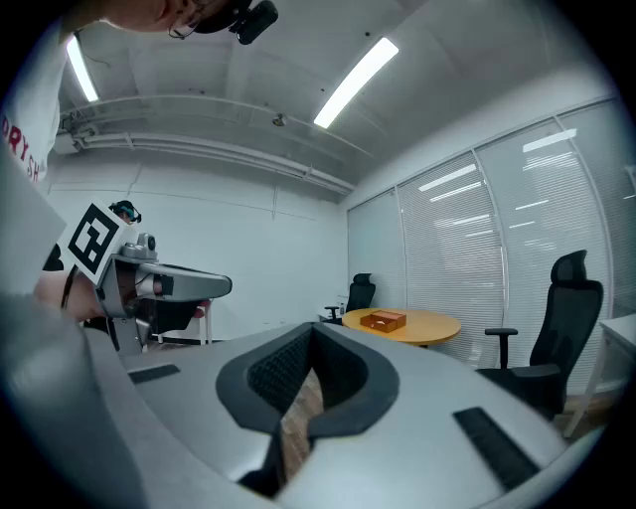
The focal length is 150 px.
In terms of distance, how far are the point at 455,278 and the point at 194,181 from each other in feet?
12.644

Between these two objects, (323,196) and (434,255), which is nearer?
(434,255)

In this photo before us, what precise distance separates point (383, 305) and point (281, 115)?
2.946 metres

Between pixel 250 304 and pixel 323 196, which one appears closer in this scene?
pixel 250 304

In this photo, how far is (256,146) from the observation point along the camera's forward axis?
7.561 feet

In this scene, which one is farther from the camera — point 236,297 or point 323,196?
point 323,196

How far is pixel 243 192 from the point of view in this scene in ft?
7.705

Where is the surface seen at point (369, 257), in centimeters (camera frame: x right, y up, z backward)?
(86.3, -13.5, -240.2)

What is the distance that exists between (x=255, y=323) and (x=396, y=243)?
8.033 feet

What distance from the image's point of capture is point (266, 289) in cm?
230.9

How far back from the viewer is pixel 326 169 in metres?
2.972

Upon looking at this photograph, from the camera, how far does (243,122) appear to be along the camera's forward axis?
1.955 metres

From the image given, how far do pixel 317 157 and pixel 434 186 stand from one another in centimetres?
232.3

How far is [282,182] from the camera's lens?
271.2cm

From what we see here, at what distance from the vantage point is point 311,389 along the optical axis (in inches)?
45.30

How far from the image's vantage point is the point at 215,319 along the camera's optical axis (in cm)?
187.7

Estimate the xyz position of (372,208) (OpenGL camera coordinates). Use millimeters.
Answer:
(946, 713, -2441)

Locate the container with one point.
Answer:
[383,321]
